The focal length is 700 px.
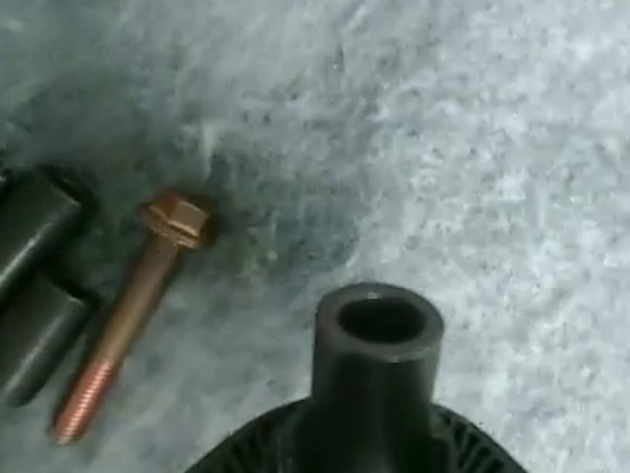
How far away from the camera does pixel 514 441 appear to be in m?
0.172

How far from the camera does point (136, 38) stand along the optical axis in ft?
0.628

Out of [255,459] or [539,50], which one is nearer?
[255,459]

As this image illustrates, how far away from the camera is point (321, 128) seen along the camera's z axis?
0.593 feet

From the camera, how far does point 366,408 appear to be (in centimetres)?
10.5

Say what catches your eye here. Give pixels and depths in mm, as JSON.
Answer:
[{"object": "black sleeve", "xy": [377, 366], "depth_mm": 101}]

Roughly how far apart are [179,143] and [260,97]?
0.080 ft

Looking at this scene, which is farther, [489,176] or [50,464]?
[50,464]

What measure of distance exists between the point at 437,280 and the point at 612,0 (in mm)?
80

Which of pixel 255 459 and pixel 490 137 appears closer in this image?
pixel 255 459

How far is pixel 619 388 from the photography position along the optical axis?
0.168 metres

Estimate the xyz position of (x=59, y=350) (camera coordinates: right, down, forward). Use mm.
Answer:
(-64, 29, 185)

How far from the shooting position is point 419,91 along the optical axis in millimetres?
175

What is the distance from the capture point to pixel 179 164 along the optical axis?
0.189 metres

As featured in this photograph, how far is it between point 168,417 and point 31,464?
1.61 inches

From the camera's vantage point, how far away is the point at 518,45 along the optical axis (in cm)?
17.1

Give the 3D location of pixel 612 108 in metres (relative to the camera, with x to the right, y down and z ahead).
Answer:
(0.072, -0.032, 0.168)

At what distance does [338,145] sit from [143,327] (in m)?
0.069
